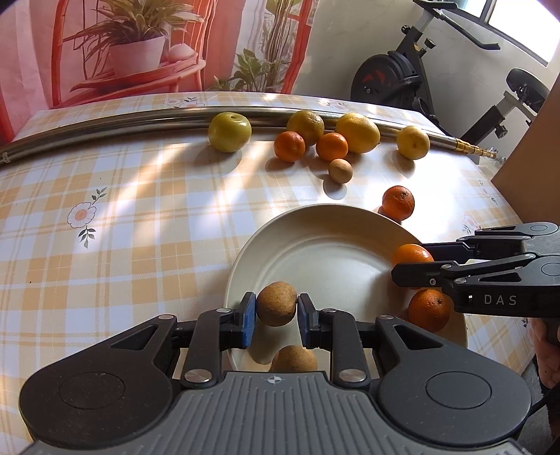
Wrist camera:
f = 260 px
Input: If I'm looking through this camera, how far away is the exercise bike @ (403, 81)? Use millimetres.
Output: approx. 942 mm
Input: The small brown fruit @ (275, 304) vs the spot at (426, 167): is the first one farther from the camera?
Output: no
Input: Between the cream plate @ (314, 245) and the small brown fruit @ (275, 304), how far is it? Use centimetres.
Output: approx. 8.5 cm
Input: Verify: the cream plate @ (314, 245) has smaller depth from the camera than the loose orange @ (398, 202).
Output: yes
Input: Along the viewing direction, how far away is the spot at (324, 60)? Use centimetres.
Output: approx. 122.4 cm
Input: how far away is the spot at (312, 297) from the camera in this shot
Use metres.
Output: approx. 0.188 m
